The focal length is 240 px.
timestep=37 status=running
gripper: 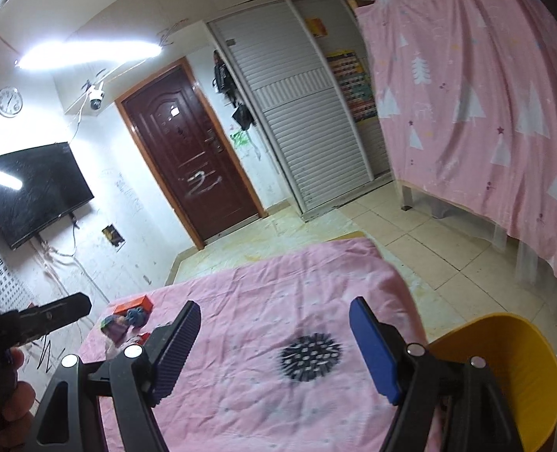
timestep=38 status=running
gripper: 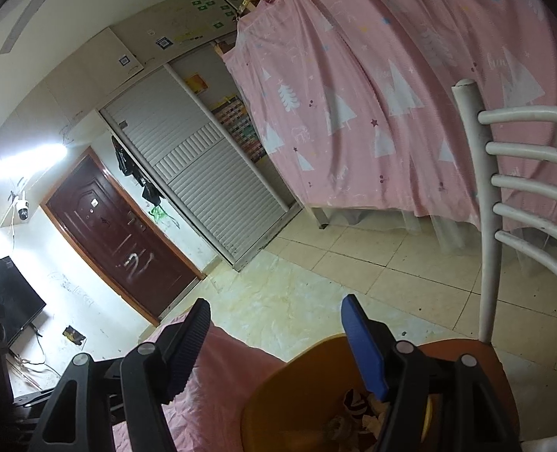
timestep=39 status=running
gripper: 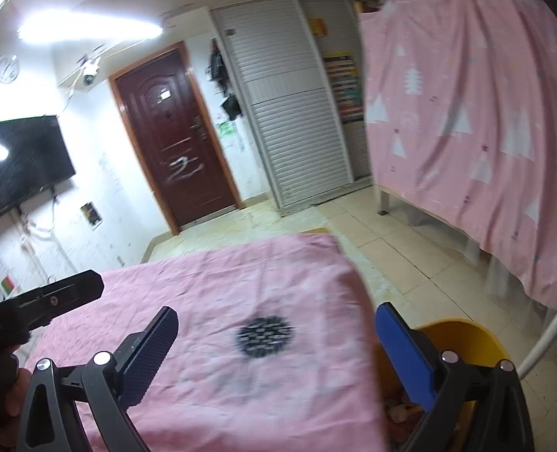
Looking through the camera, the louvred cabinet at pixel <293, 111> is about 1.84 metres away.
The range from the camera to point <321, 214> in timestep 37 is 2.15 metres.
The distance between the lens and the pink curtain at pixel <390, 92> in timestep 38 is 0.78 metres.
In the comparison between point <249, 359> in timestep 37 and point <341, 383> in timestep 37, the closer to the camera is point <341, 383> in timestep 37.
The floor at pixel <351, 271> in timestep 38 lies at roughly 1.31 metres from the camera.
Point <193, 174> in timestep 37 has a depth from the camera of 2.45 metres.
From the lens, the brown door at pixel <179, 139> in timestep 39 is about 2.28 metres away.
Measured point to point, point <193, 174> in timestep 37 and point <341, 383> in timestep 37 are 2.59 metres apart.
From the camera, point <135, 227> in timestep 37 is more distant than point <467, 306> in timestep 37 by 1.26 metres.
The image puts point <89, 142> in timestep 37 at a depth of 1.65 metres.
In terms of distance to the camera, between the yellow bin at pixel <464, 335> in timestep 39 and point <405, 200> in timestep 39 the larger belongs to point <405, 200> in timestep 39.
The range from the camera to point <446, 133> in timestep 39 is 0.90 metres.
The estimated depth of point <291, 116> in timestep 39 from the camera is 1.85 metres.
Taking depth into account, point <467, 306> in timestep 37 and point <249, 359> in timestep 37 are 1.07 metres apart.
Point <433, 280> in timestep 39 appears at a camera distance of 1.04 metres.
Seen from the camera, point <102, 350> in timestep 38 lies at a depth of 1.51 metres.
